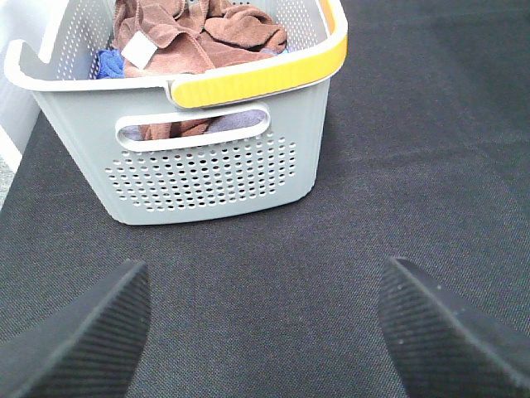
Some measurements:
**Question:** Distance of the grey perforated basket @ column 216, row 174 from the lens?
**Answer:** 38.1 centimeters

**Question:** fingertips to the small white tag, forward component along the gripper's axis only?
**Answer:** 36.4 centimeters

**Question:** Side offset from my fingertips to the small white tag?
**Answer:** Left: 12.6 centimeters

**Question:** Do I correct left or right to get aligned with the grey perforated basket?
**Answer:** Left

